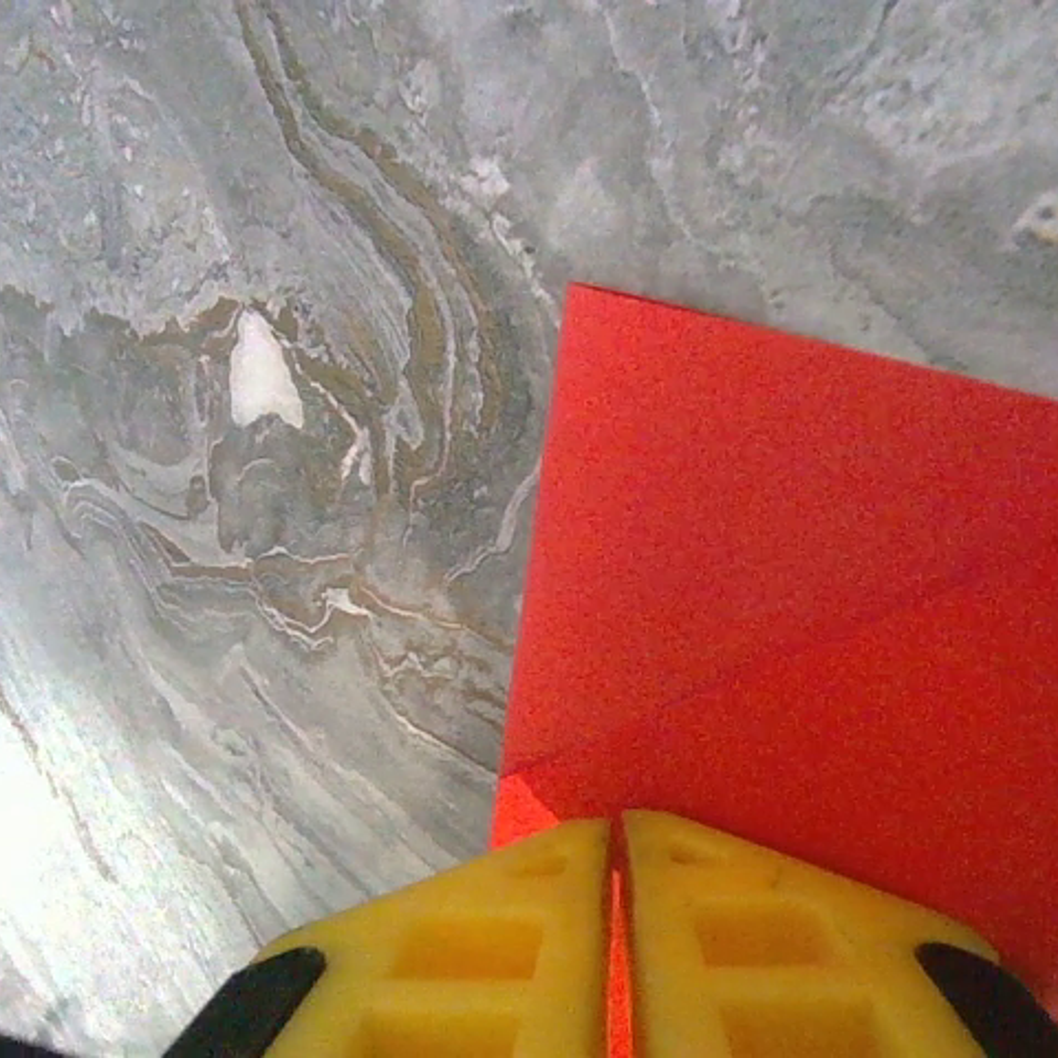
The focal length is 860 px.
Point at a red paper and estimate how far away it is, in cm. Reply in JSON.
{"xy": [935, 633], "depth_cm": 6.7}
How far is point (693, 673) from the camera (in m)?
0.083
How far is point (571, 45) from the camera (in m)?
0.083
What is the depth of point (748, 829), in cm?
8.2
